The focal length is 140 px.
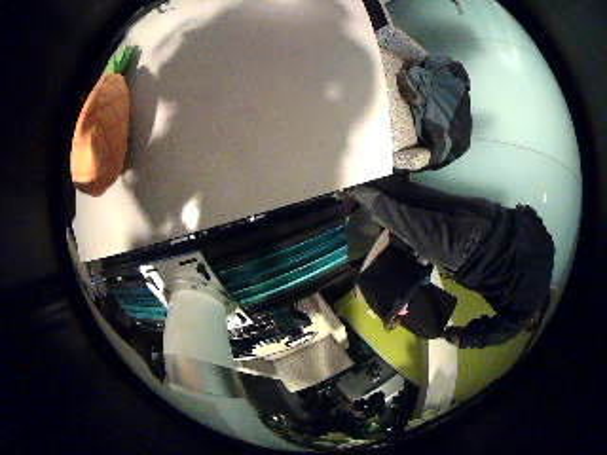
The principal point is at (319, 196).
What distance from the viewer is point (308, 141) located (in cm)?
14.6

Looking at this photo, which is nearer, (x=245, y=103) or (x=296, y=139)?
(x=245, y=103)

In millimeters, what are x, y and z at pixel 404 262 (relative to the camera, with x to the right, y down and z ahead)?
(460, 379, 658)

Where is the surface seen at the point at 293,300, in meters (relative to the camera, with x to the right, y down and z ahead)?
(-0.056, 0.215, 0.239)

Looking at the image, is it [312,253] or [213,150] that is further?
[312,253]

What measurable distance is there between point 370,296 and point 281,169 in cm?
81.9

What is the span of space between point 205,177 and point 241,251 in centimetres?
11.9

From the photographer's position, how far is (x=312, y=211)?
221 mm

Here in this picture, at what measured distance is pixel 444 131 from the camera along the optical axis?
682 millimetres

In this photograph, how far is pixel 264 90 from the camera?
111mm

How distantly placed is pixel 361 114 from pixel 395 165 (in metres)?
0.649

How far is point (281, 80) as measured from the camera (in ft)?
0.379

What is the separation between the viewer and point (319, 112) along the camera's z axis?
0.473 feet

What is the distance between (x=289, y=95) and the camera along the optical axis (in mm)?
124

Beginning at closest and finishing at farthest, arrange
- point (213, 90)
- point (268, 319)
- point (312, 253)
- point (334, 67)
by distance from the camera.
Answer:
point (213, 90) → point (334, 67) → point (312, 253) → point (268, 319)

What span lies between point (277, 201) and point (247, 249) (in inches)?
3.83

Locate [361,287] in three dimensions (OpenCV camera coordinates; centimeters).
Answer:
(23.6, 54.9, 71.9)

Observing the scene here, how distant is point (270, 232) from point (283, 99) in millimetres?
167

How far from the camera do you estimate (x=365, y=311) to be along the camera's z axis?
1.341 metres

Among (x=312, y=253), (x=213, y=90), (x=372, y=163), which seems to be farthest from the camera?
(x=312, y=253)

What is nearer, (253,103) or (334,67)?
(253,103)

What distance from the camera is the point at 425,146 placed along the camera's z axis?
29.98 inches

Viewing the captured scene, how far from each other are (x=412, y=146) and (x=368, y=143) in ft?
2.721
